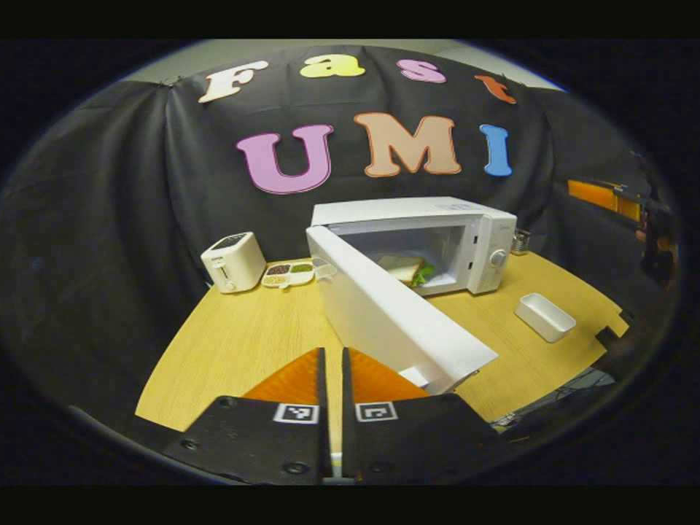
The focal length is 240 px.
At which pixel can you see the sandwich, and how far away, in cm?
(404,268), 49.7 cm

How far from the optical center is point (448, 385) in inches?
4.09

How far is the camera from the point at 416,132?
59.3 centimetres

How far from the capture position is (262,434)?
0.172ft

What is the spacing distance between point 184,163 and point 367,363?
2.648 ft

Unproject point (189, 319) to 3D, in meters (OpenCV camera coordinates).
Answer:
(-0.426, 0.173, 0.496)

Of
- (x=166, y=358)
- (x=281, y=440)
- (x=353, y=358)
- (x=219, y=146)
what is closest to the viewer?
(x=281, y=440)

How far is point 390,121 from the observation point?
568 mm

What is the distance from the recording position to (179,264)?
0.68 meters

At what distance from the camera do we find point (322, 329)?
1.477 feet

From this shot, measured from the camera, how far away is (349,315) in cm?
26.8

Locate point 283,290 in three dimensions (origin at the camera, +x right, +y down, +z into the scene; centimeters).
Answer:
(-18.3, 8.8, 61.6)

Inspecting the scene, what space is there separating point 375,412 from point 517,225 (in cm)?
96.4

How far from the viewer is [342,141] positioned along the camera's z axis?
59.4 cm

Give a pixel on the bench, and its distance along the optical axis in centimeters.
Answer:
(228,350), 39.3 centimeters

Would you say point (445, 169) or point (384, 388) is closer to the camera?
point (384, 388)

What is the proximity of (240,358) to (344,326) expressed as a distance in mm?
232

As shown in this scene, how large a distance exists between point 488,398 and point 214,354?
1.648 feet

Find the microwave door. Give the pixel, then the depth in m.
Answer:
(397, 321), 0.151 m

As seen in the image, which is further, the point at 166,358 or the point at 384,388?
the point at 166,358
